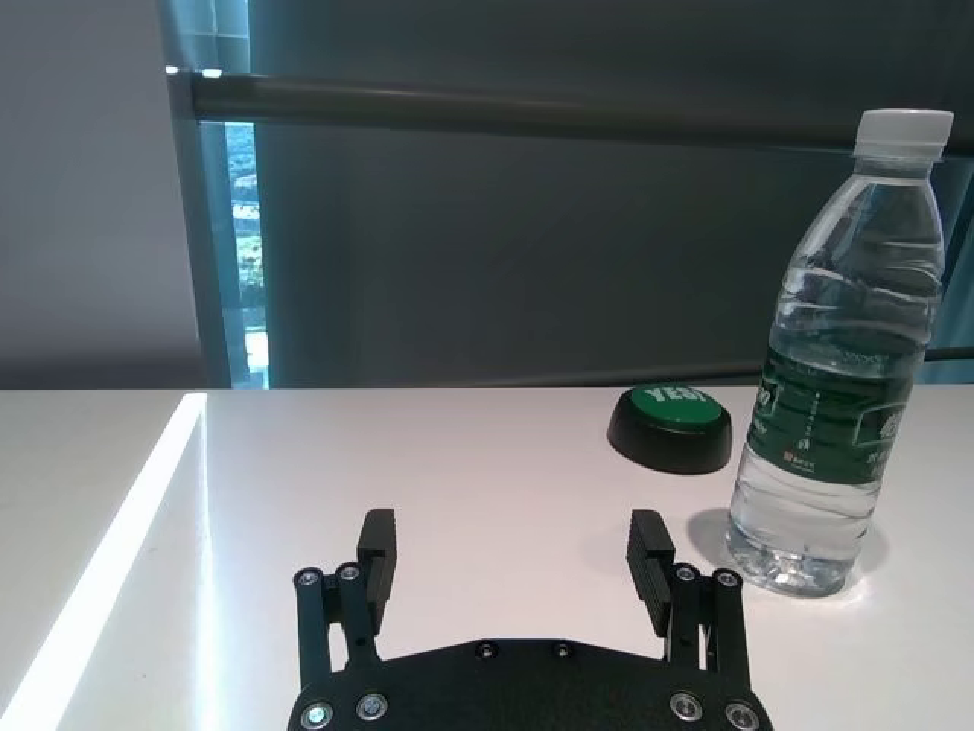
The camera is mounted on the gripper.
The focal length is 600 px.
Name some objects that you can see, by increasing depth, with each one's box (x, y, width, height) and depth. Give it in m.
clear plastic water bottle: [727, 110, 226, 485], 0.247 m
green and black button: [607, 384, 125, 90], 0.398 m

